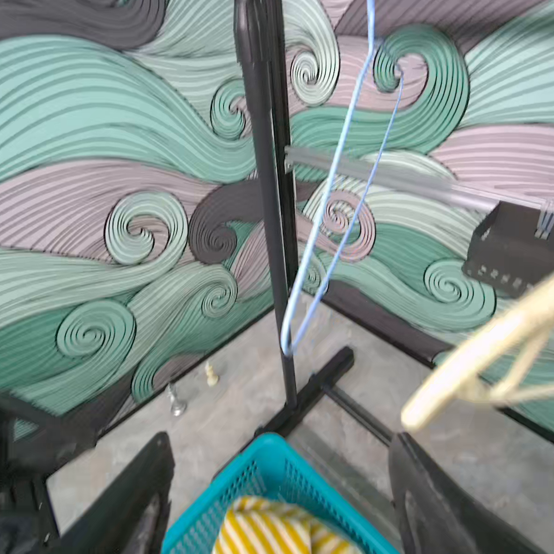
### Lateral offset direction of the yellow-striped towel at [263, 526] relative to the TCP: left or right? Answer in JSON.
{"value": "left"}

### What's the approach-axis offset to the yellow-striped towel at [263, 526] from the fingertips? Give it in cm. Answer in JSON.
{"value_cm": 15.3}

